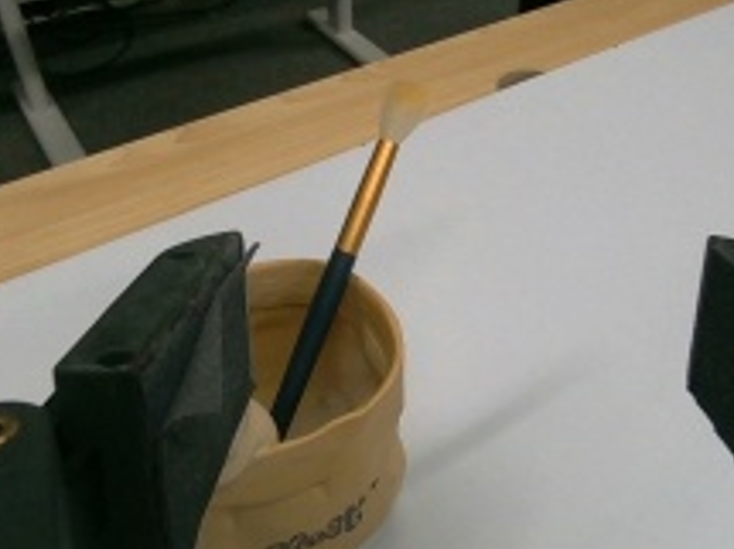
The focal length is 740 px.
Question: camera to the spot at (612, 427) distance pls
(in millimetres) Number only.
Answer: 278

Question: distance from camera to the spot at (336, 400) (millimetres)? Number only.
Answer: 259

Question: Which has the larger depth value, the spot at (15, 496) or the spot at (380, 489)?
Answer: spot at (380, 489)

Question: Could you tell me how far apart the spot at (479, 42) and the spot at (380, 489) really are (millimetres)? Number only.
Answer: 390

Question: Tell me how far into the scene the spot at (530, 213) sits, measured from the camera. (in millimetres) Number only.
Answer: 366

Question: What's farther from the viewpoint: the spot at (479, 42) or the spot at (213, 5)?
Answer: spot at (213, 5)

